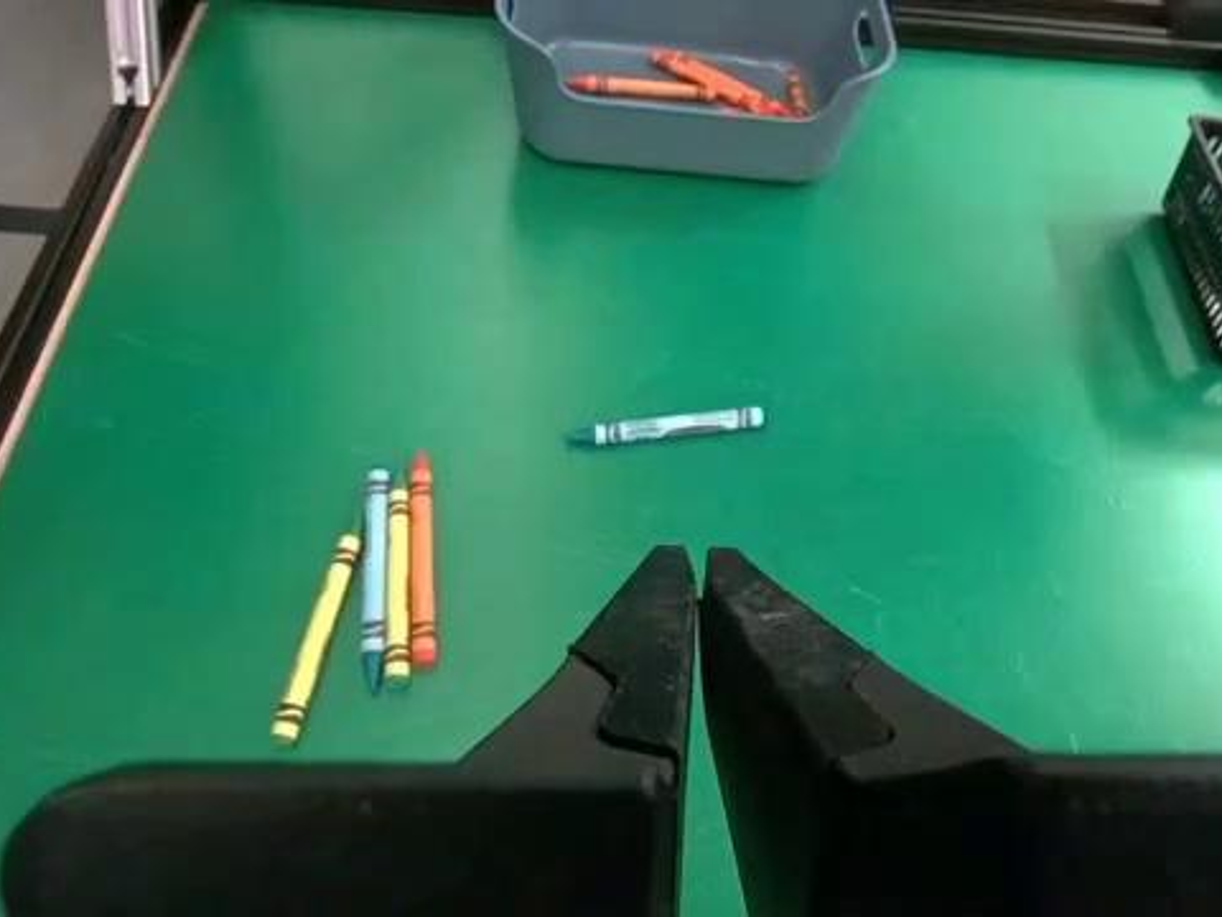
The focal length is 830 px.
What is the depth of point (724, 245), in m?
0.442
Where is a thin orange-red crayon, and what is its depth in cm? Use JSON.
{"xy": [423, 589], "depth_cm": 31.1}
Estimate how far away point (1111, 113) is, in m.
0.551
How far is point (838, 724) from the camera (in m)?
0.064
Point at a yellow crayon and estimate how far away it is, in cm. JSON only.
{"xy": [327, 607], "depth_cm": 30.4}
